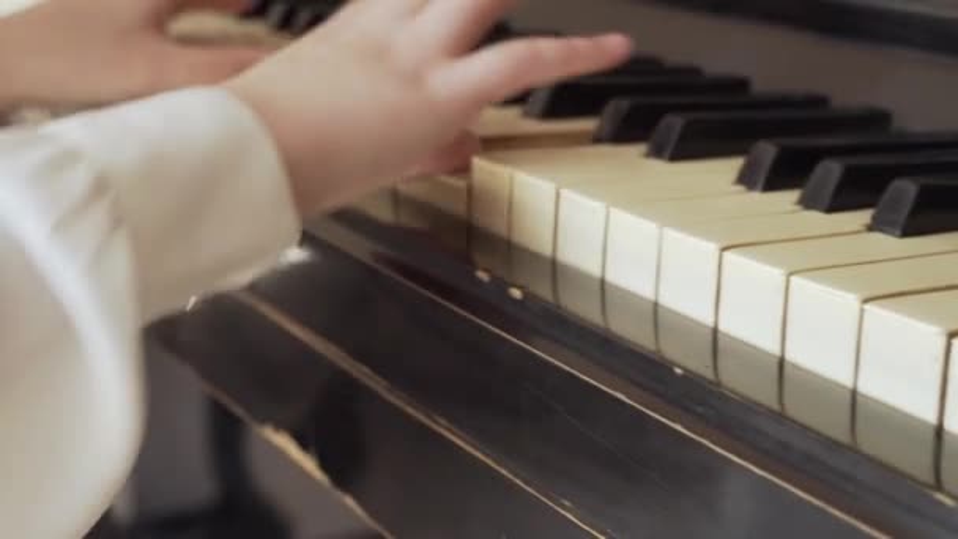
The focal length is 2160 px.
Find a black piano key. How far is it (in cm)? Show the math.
Location: (755, 130)
Endpoints: (651, 139), (891, 117)
Apparent size = √((891 - 651)² + (139 - 117)²) = 241 px
Actual size ≈ 7.5 cm
Depth = focal length × actual size / apparent size = 2160 × 7.5 / 241 = 67.2 cm
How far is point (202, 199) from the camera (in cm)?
58.9
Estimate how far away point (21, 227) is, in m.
0.55
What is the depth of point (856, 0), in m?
0.74
